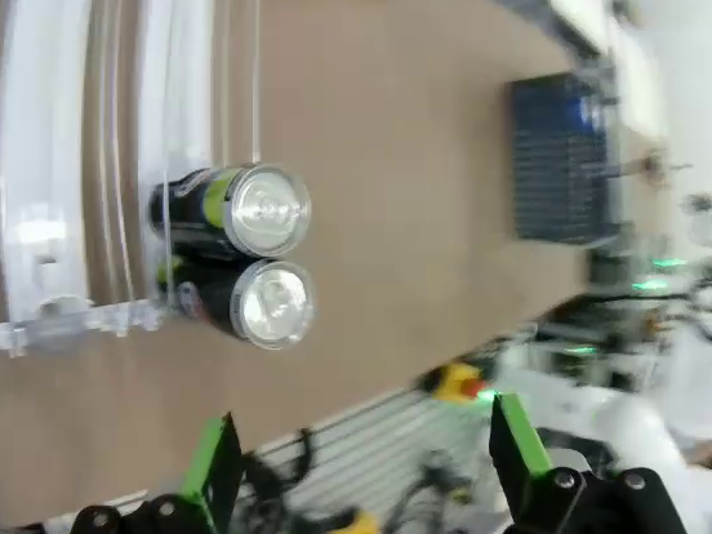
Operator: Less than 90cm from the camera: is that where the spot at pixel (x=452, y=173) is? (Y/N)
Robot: Y
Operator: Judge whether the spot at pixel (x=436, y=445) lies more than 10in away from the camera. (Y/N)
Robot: Y
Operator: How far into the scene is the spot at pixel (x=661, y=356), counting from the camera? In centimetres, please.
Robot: About 225.4cm from the camera.
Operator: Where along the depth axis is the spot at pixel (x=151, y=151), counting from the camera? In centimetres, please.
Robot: I'd say 34.5cm.
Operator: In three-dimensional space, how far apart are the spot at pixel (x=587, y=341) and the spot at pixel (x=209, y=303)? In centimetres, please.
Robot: Around 265.3cm.
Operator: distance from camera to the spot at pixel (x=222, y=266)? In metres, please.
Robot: It's roughly 0.294m from the lens.
